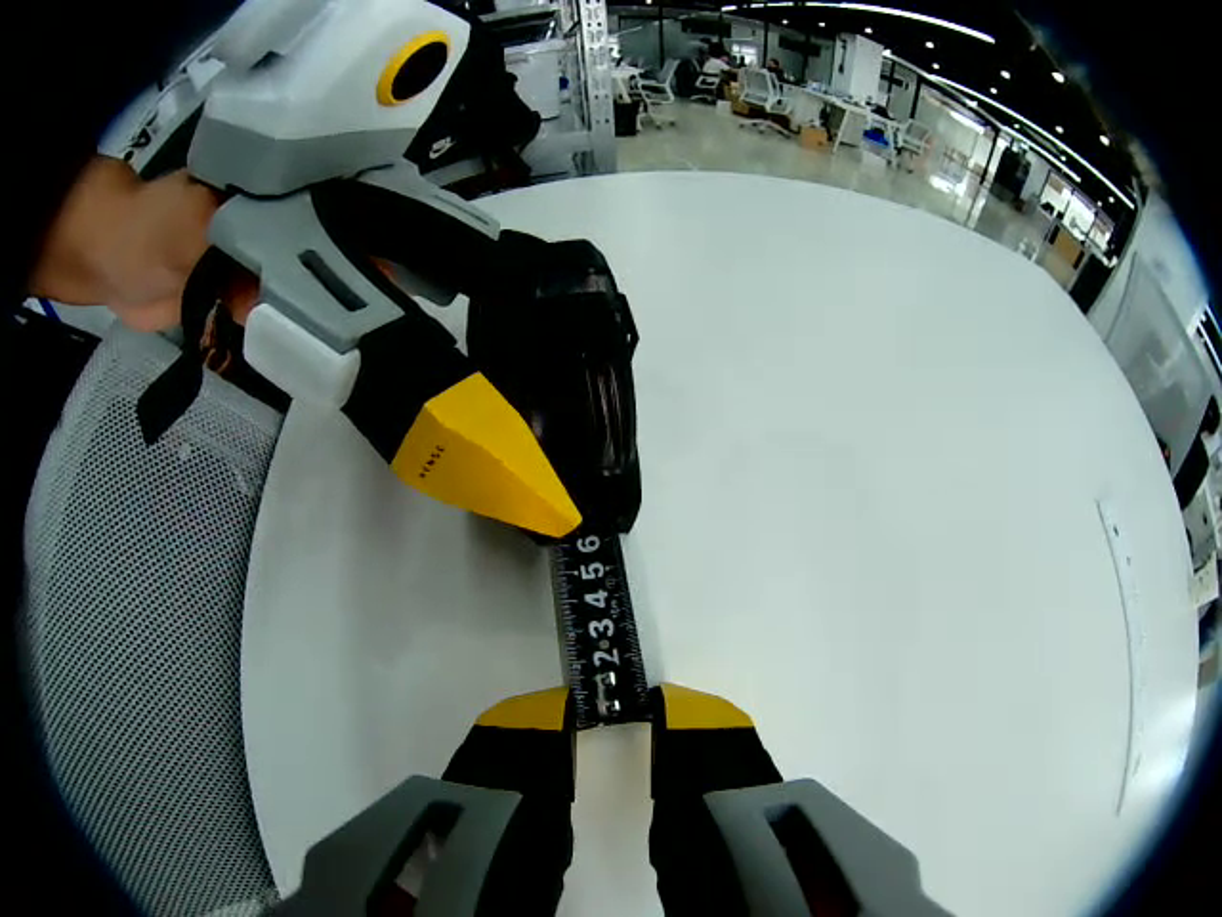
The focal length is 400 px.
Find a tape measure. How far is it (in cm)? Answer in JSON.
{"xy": [596, 621], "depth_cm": 11.4}
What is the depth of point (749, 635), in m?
0.13
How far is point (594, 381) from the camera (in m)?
0.12
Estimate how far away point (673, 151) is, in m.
1.96
